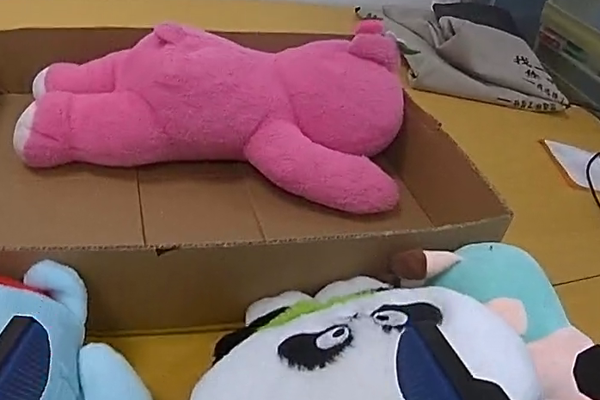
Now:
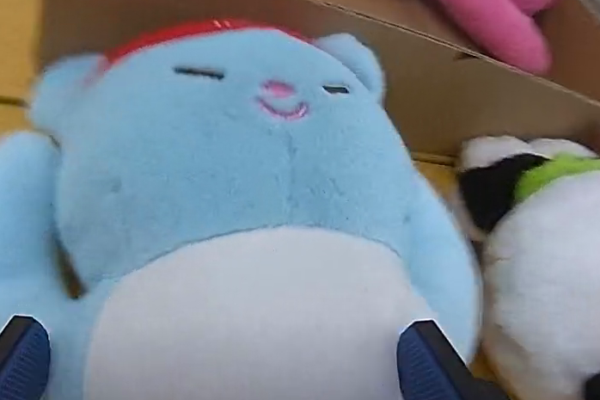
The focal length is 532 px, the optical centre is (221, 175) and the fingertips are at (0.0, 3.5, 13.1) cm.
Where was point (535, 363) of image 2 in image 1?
out of view
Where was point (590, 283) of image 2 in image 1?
out of view
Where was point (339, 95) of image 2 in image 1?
out of view
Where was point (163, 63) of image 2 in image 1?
out of view
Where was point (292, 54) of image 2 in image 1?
out of view
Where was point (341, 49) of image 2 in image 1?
[36, 275]
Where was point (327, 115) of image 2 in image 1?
out of view
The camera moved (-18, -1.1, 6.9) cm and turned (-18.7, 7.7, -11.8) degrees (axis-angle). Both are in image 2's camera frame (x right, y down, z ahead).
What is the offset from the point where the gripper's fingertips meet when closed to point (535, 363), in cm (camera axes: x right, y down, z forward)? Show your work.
Same point in image 1: out of view, so can't triangulate
Estimated depth ≈ 17.0 cm
Right of the camera ≈ 12.2 cm
Down from the camera ≈ 7.3 cm
Offset = (right, down, depth) − fingertips = (12.2, 7.3, 17.0) − (0.0, 3.5, 13.1) = (12.2, 3.8, 3.9) cm
Between the fingers? no
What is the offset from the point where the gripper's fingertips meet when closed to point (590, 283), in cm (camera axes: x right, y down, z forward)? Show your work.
Same point in image 1: out of view, so can't triangulate
Estimated depth ≈ 16.2 cm
Right of the camera ≈ 14.0 cm
Down from the camera ≈ 4.1 cm
Offset = (right, down, depth) − fingertips = (14.0, 4.1, 16.2) − (0.0, 3.5, 13.1) = (14.0, 0.6, 3.1) cm
Between the fingers? no
